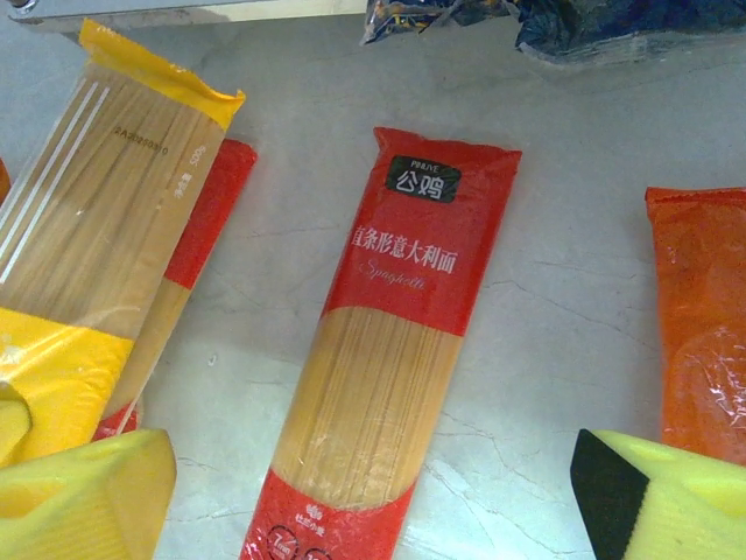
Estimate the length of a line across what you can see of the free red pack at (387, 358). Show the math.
Actual size: about 7.9 cm
Edges: (316, 335), (450, 378)
Apparent size = sqrt((450 - 316)^2 + (378 - 335)^2) = 141 px
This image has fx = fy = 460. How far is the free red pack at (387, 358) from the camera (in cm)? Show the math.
Depth = focal length * actual size / apparent size = 460 * 7.9 / 141 = 25.8 cm
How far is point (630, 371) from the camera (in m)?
0.23
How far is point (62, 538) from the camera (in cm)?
6.2
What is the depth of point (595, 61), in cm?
17.9
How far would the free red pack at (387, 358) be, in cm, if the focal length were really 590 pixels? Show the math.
Depth = focal length * actual size / apparent size = 590 * 7.9 / 141 = 33.1 cm
